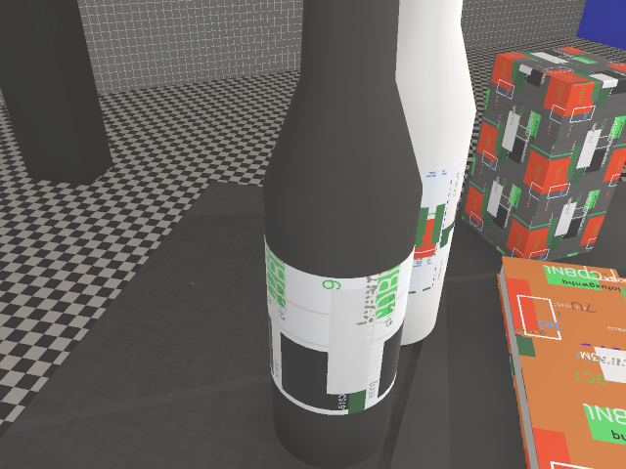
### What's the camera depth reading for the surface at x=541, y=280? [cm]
33.8 cm

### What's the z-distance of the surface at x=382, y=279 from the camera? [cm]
19.0 cm

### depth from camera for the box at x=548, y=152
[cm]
32.9 cm

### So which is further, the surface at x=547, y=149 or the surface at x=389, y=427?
the surface at x=547, y=149

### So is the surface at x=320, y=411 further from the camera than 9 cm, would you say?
yep

